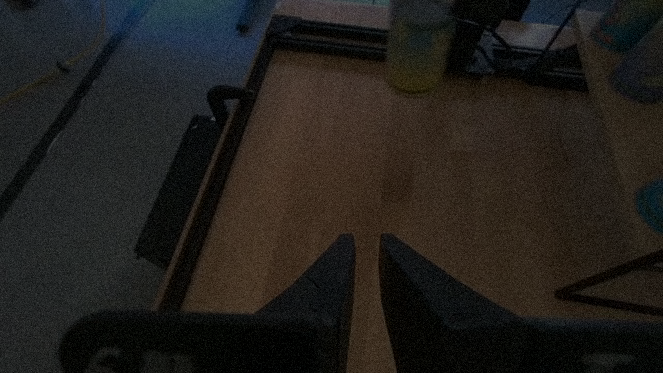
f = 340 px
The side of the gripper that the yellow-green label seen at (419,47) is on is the right.
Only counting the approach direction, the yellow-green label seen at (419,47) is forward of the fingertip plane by 28 cm.
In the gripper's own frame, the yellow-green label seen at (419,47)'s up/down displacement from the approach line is 8 cm up.
